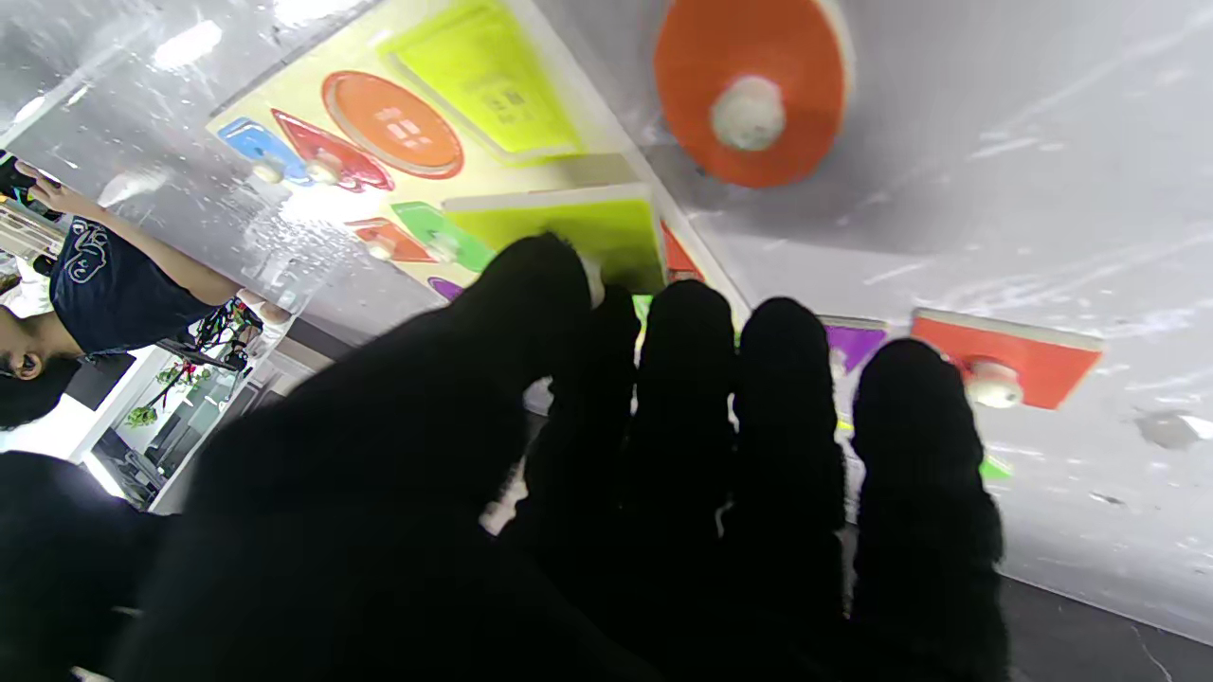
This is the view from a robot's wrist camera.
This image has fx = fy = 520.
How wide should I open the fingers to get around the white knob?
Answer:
about 0.5 in
